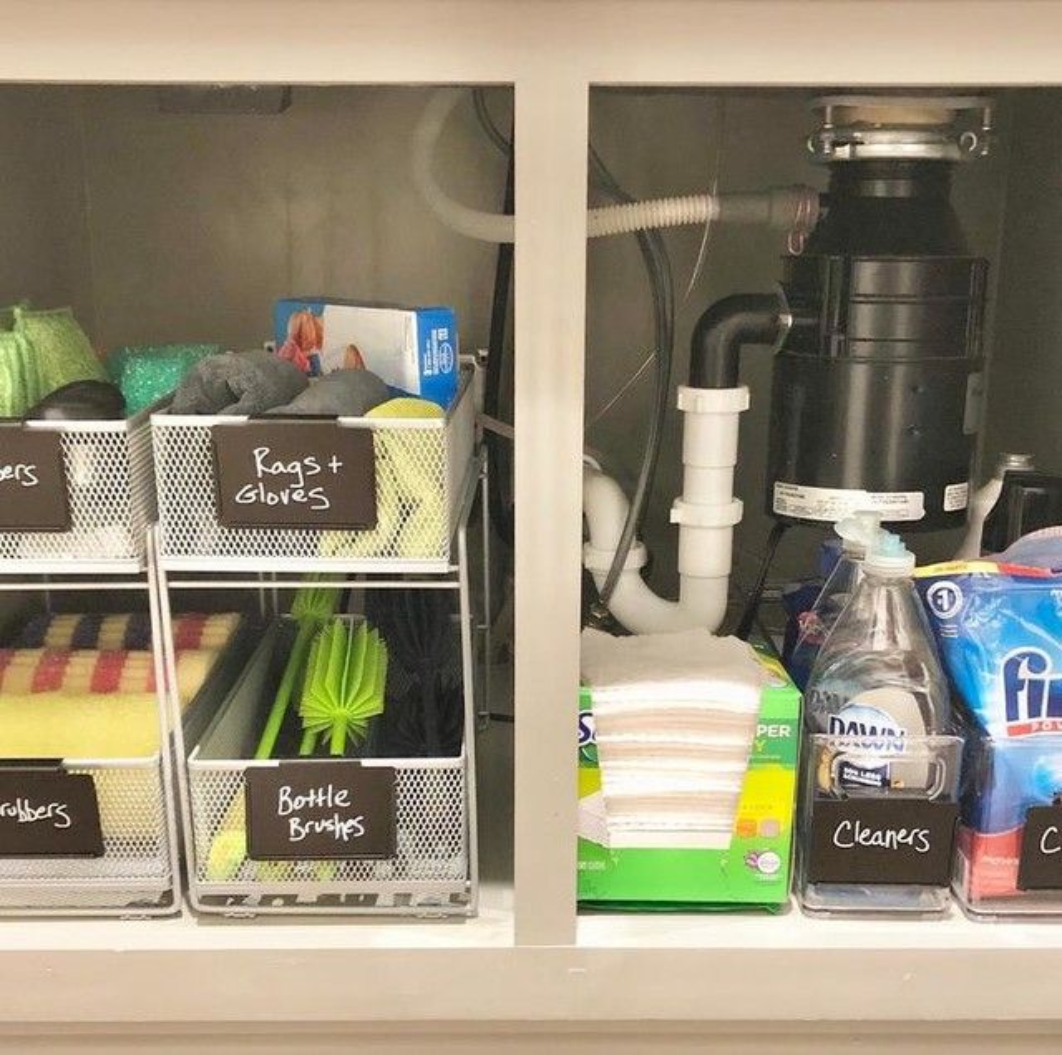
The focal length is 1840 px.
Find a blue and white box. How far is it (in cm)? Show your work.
Pixel: (372, 342)
Endpoints: (274, 320), (457, 360)
Size in pixels = sqrt((457 - 274)**2 + (360 - 320)**2) = 187 px
Actual size ~ 13.5 cm
Depth = focal length * actual size / size in pixels = 1840 * 13.5 / 187 = 132.8 cm
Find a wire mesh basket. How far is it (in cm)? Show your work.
Pixel: (400, 500)
Endpoints: (161, 513), (463, 490)
Size in pixels = sqrt((463 - 161)**2 + (513 - 490)**2) = 303 px
Actual size ~ 19.9 cm
Depth = focal length * actual size / size in pixels = 1840 * 19.9 / 303 = 120.8 cm
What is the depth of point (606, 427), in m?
1.654
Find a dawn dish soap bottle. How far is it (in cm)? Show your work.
Pixel: (880, 720)
Endpoints: (870, 909), (886, 531)
Size in pixels = sqrt((886 - 870)**2 + (909 - 531)**2) = 378 px
Actual size ~ 25.7 cm
Depth = focal length * actual size / size in pixels = 1840 * 25.7 / 378 = 125.1 cm
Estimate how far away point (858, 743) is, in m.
1.235
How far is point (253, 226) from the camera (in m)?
1.610
